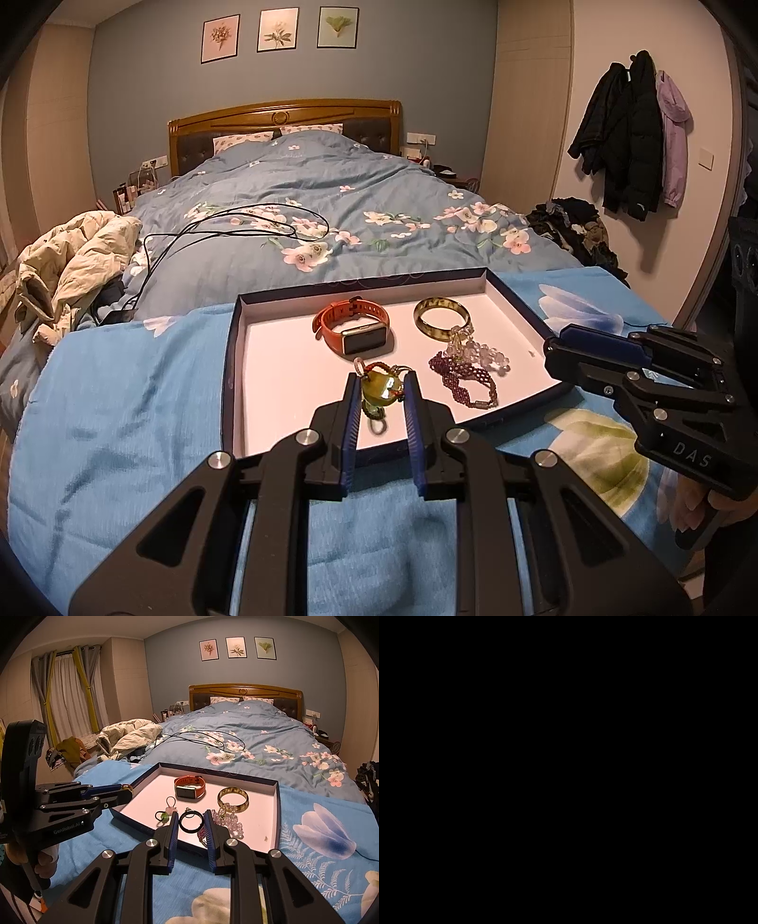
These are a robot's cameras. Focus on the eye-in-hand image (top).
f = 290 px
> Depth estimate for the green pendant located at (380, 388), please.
12.1 cm
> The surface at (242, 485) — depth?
6.3 cm
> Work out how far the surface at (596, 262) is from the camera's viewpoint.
123.1 cm
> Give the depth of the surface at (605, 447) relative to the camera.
17.7 cm
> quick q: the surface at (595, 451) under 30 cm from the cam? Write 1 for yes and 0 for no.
1
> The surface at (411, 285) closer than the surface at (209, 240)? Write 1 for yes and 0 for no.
1
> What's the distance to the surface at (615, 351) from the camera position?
12.3 cm
